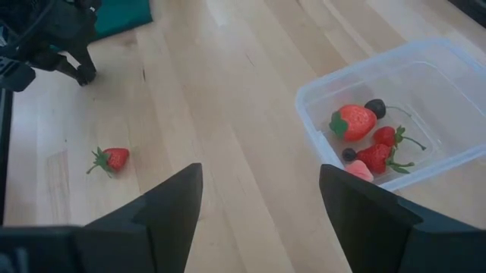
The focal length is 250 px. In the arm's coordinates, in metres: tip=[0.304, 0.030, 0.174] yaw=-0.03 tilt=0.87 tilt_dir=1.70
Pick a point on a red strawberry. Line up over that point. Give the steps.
Red strawberry: pixel (353, 120)
Spot straight below the gripper: (283, 231)
Gap right in the image: about 0.088 m
Gap up in the image: about 0.112 m
Image right, in the arm's axes = (cos(yaw), sin(yaw)) = (cos(-0.03), sin(-0.03)) = (1.000, -0.030)
Image up, in the arm's axes = (-sin(yaw), cos(yaw)) = (0.030, 1.000)
Move = gap right * image right + gap up * image up = 0.088 * (1.000, -0.030) + 0.112 * (0.030, 1.000) = (0.091, 0.109) m
New position = tip + move = (0.304, 0.030) + (0.091, 0.109) = (0.395, 0.139) m
Distance to move = sqrt(0.091^2 + 0.109^2) = 0.142 m
Lined up to begin with (within 0.02 m)? 0.142 >= 0.02, so no
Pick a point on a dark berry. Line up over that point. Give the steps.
Dark berry: pixel (350, 155)
Spot straight below the gripper: (283, 231)
Gap right in the image: about 0.086 m
Gap up in the image: about 0.083 m
Image right, in the arm's axes = (cos(yaw), sin(yaw)) = (cos(-0.03), sin(-0.03)) = (1.000, -0.030)
Image up, in the arm's axes = (-sin(yaw), cos(yaw)) = (0.030, 1.000)
Move = gap right * image right + gap up * image up = 0.086 * (1.000, -0.030) + 0.083 * (0.030, 1.000) = (0.088, 0.080) m
New position = tip + move = (0.304, 0.030) + (0.088, 0.080) = (0.392, 0.110) m
Distance to move = sqrt(0.088^2 + 0.080^2) = 0.119 m
Lined up to begin with (within 0.02 m)? 0.119 >= 0.02, so no
